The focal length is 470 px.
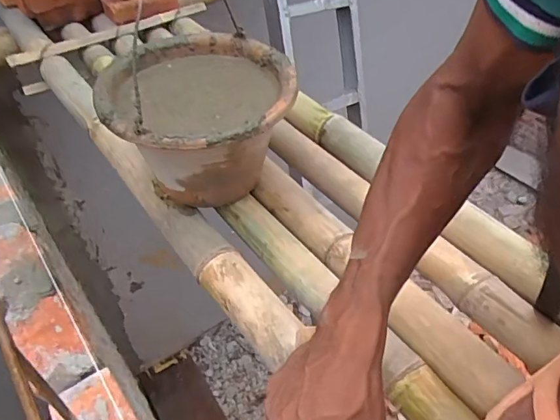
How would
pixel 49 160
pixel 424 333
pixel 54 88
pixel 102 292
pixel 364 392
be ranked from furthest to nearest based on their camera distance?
pixel 102 292, pixel 49 160, pixel 54 88, pixel 424 333, pixel 364 392

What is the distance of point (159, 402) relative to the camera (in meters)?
2.42

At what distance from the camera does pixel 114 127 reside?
21.06 inches

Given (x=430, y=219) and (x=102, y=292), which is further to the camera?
(x=102, y=292)

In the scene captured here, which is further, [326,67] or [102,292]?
[102,292]

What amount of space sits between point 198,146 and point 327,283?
0.746 ft

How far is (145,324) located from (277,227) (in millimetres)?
1913

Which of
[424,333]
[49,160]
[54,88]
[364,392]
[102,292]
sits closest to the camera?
[364,392]

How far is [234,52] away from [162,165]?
0.21 m

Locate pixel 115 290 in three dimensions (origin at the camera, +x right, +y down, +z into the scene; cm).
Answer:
(-74.6, 36.4, 212.1)

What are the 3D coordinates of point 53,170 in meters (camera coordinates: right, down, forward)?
(-0.795, -0.137, 1.649)

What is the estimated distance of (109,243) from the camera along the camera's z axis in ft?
6.40

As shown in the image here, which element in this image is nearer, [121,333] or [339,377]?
[339,377]

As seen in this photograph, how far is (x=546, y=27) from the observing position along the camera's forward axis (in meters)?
0.23

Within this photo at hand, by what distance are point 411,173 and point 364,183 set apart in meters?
0.33

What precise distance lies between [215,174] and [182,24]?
2.044 feet

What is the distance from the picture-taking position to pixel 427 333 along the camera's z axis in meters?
0.52

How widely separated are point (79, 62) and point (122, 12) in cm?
15.6

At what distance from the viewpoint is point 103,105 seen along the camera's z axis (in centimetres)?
55.9

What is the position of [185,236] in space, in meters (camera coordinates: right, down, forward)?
(-0.124, 0.035, 0.617)

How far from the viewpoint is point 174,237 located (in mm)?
636

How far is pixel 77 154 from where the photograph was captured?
1661mm

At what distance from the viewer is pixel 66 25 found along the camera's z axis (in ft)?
3.56
